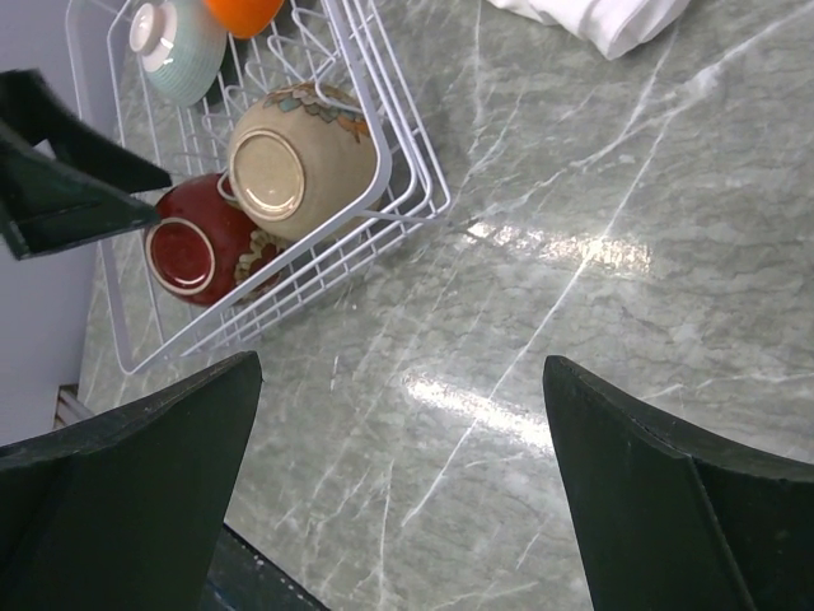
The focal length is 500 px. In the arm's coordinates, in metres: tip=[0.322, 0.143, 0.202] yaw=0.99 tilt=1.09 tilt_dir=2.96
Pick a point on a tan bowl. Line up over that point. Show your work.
Tan bowl: pixel (300, 152)
Spot straight below the gripper: (599, 355)
Error right in the image ~ -0.145 m
Error up in the image ~ 0.125 m
Image right, in the arm's axes = (cos(yaw), sin(yaw)) = (cos(0.99), sin(0.99)) = (0.549, 0.836)
Image up, in the arm's axes = (-sin(yaw), cos(yaw)) = (-0.836, 0.549)
Move = error right * image right + error up * image up = -0.145 * (0.549, 0.836) + 0.125 * (-0.836, 0.549) = (-0.184, -0.053) m
New position = tip + move = (0.322, 0.143) + (-0.184, -0.053) = (0.138, 0.090) m
Distance to move = sqrt((-0.184)**2 + (-0.053)**2) = 0.191 m
Lined up already (within 0.02 m)? 0.191 >= 0.02, so no
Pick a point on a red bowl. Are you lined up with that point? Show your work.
Red bowl: pixel (207, 247)
Spot straight below the gripper: (599, 355)
Error right in the image ~ -0.250 m
Error up in the image ~ 0.076 m
Image right, in the arm's axes = (cos(yaw), sin(yaw)) = (cos(0.99), sin(0.99)) = (0.549, 0.836)
Image up, in the arm's axes = (-sin(yaw), cos(yaw)) = (-0.836, 0.549)
Move = error right * image right + error up * image up = -0.250 * (0.549, 0.836) + 0.076 * (-0.836, 0.549) = (-0.201, -0.167) m
New position = tip + move = (0.322, 0.143) + (-0.201, -0.167) = (0.121, -0.024) m
Distance to move = sqrt((-0.201)**2 + (-0.167)**2) = 0.261 m
Lined up (within 0.02 m)? 0.261 >= 0.02, so no
